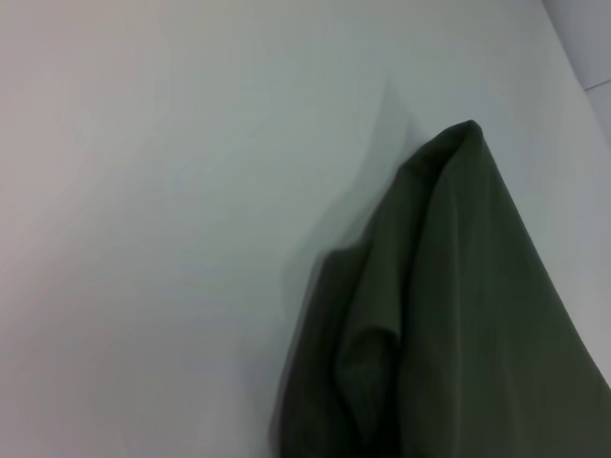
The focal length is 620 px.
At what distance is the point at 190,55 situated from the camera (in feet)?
0.69

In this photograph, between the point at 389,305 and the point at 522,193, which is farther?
the point at 522,193

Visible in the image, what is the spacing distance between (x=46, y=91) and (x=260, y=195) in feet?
0.27

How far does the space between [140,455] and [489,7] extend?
1.856ft

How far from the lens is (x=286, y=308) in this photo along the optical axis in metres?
0.21

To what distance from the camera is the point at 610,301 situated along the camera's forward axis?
67.5 cm

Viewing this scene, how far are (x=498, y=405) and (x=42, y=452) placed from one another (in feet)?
0.82

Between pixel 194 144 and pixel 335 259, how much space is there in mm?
77

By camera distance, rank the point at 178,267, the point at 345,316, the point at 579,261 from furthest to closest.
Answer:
the point at 579,261
the point at 345,316
the point at 178,267

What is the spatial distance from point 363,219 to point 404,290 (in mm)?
38

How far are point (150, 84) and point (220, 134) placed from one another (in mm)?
30

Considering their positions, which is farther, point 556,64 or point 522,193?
point 556,64

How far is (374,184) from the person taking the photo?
0.30 metres

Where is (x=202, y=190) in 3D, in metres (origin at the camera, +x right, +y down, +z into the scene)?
(-0.032, -0.012, 0.196)

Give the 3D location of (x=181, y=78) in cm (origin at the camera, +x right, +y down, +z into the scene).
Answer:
(-4.0, -4.9, 20.3)

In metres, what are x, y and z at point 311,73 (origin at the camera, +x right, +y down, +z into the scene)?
(0.002, -0.069, 0.276)

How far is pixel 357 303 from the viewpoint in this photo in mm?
225

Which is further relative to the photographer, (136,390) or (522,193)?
(522,193)

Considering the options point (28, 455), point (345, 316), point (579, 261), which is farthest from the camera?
point (579, 261)

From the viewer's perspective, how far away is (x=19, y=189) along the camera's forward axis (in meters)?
0.14

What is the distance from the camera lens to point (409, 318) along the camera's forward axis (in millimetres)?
251

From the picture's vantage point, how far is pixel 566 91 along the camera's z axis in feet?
2.69

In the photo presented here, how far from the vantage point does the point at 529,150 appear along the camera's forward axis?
1.876ft
